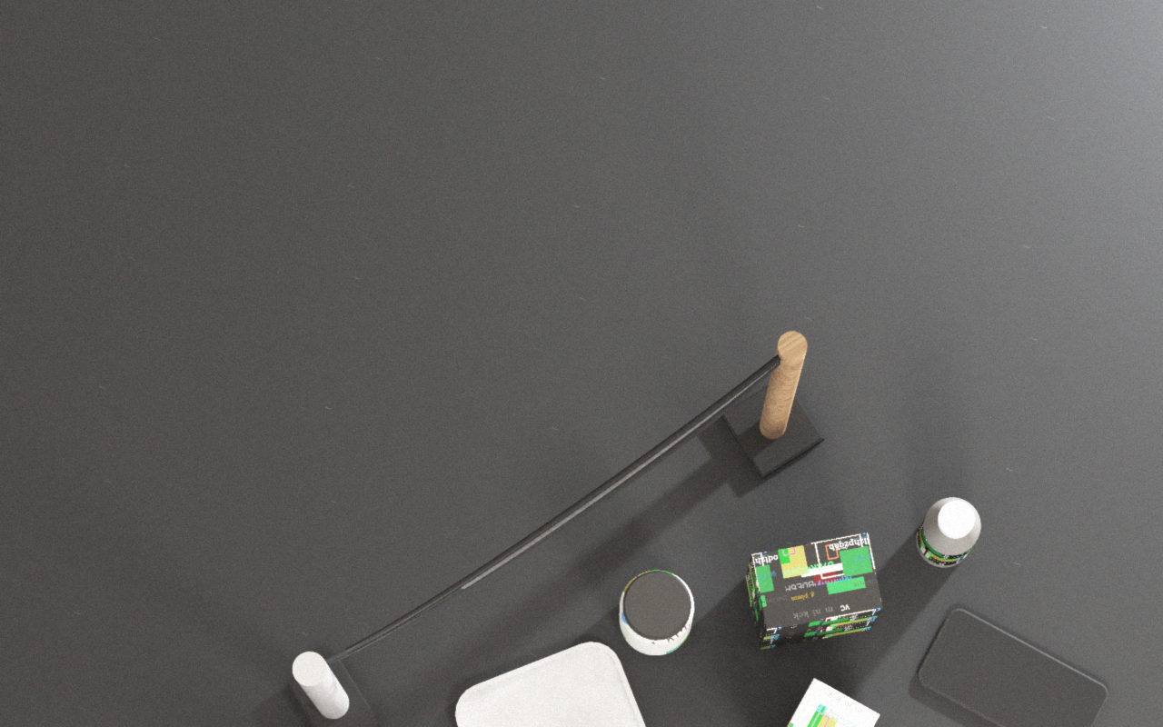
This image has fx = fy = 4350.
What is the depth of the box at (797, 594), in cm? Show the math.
Real size ≈ 11.1 cm
Edge pixels: (751, 603), (876, 579)
Size in pixels = √((876 − 751)² + (603 − 579)²) = 127 px
Distance from the camera = focal length × real size / size in pixels = 4350 × 11.1 / 127 = 380.2 cm
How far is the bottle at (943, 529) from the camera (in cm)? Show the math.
Real size ≈ 4.7 cm
Edge pixels: (924, 517), (972, 547)
Size in pixels = √((972 − 924)² + (547 − 517)²) = 57 px
Distance from the camera = focal length × real size / size in pixels = 4350 × 4.7 / 57 = 358.7 cm
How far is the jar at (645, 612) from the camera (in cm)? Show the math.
Real size ≈ 6.1 cm
Edge pixels: (620, 612), (692, 612)
Size in pixels = 692 − 620 = 72 px
Distance from the camera = focal length × real size / size in pixels = 4350 × 6.1 / 72 = 368.5 cm
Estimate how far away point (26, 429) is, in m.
3.81
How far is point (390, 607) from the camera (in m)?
3.78
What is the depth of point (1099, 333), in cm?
381.3
